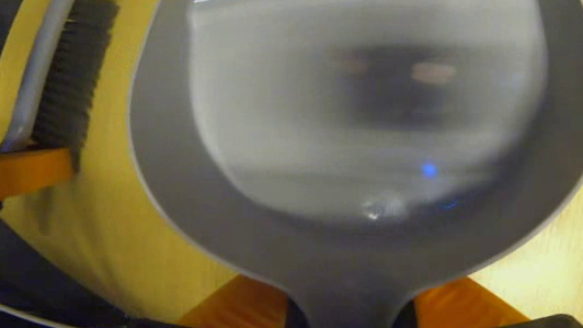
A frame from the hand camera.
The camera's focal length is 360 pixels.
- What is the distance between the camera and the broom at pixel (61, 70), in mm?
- Approx. 250 mm.
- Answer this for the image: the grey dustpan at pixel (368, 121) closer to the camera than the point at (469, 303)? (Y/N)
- N.
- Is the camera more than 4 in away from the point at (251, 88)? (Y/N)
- Y.
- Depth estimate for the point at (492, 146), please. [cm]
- Approx. 13.5 cm.
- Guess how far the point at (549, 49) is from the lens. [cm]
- Approx. 11.8 cm.
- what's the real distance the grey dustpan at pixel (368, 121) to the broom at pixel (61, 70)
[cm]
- Approx. 26.4 cm.
